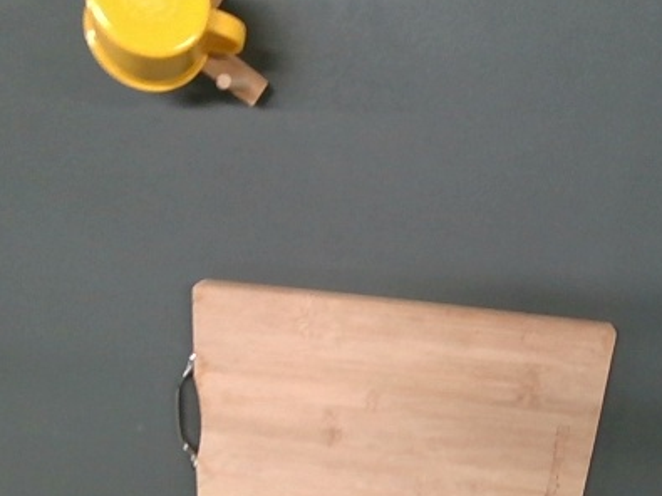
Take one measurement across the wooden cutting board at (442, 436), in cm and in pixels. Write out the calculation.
Actual size ≈ 32.7 cm
Edges: (199, 408), (591, 454)
Size in pixels = √((591 - 199)² + (454 - 408)²) = 395 px
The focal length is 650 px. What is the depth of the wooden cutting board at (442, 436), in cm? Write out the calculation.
Depth = focal length · actual size / size in pixels = 650 · 32.7 / 395 = 53.8 cm
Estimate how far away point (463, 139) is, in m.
0.470
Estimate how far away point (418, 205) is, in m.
0.488
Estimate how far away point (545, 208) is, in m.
0.479
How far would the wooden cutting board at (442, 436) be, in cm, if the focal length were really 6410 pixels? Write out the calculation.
Depth = focal length · actual size / size in pixels = 6410 · 32.7 / 395 = 530.7 cm
